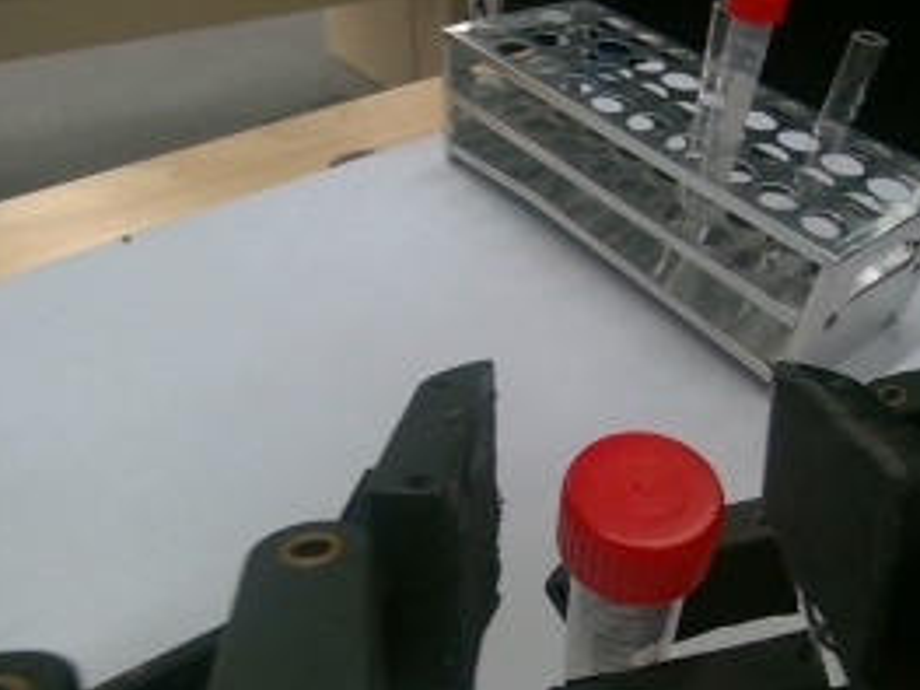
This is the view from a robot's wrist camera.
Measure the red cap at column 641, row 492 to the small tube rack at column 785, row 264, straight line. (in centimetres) Approx. 22.7 centimetres
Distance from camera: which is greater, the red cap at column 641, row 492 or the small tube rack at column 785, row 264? The small tube rack
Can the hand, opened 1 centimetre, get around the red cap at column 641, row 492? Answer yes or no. No
